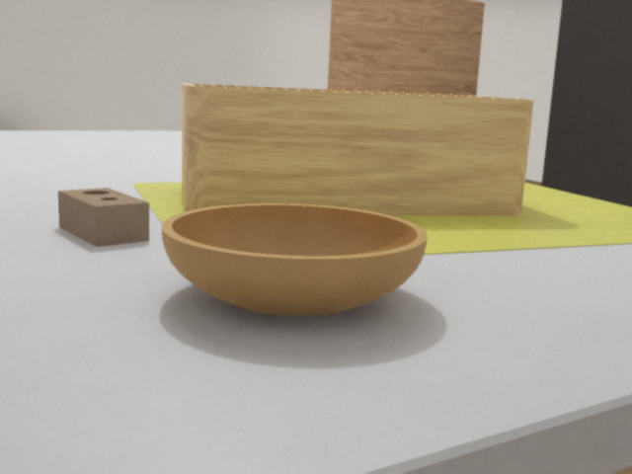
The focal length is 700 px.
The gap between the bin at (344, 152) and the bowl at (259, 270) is 13.6 centimetres.
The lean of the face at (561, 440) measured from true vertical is 0°.
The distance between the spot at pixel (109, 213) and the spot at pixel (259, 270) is 17.5 centimetres.
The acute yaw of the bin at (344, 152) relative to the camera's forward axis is 78°.
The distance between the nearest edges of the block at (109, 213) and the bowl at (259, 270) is 7.5 centimetres.
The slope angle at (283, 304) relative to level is 39°.
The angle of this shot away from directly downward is 78°.
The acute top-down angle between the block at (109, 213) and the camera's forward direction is 39°.
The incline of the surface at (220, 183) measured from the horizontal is 90°.
